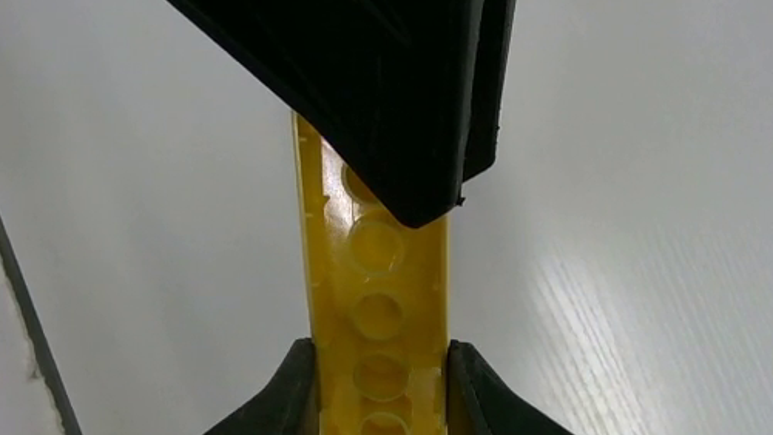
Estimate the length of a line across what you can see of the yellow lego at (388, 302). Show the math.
Physical span ~ 3.1 cm
Endpoints: (310, 308), (445, 298)
Span in the image = sqrt((445 - 310)**2 + (308 - 298)**2) = 135 px
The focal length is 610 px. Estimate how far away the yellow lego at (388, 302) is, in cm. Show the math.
Depth = focal length * physical span / span in the image = 610 * 3.1 / 135 = 14.0 cm
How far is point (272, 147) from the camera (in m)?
0.337
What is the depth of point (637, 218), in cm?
30.3
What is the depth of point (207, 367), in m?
0.345
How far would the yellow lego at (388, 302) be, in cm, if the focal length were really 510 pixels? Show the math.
Depth = focal length * physical span / span in the image = 510 * 3.1 / 135 = 11.7 cm
